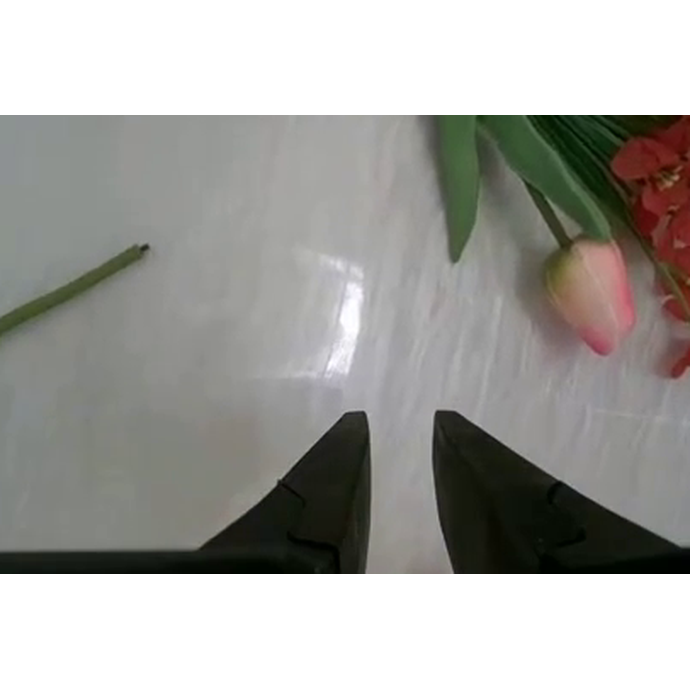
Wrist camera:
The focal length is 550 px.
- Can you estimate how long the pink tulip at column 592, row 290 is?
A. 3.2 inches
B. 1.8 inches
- B
